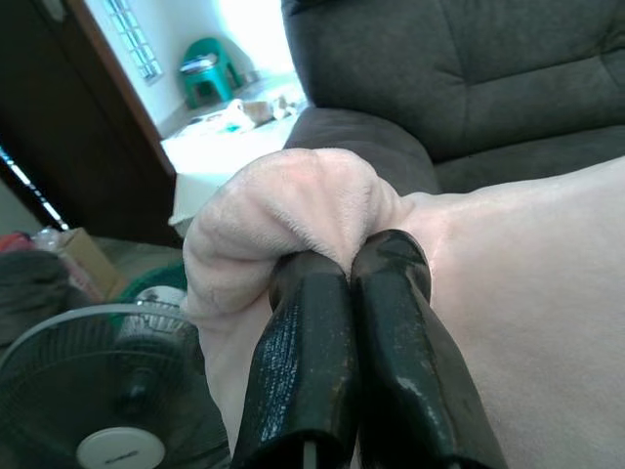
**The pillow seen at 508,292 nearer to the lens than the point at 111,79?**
yes

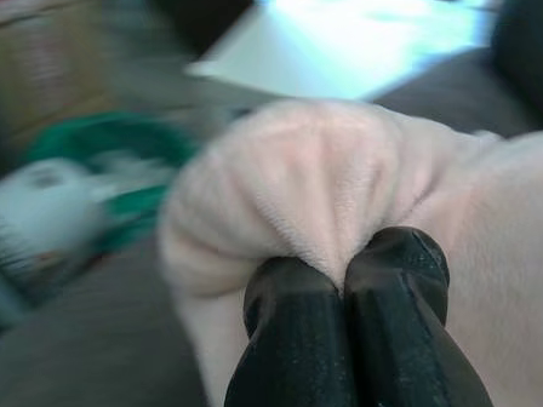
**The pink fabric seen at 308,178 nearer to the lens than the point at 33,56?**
yes

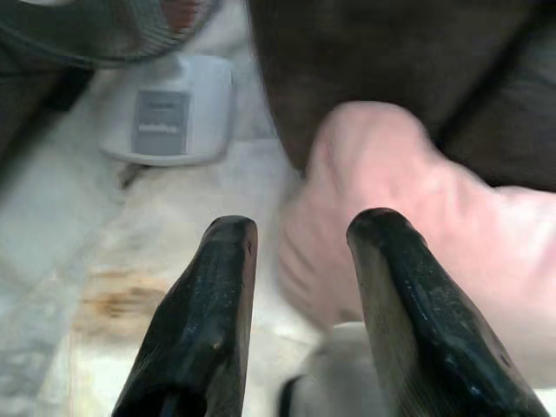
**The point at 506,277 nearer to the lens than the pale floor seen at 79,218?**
yes

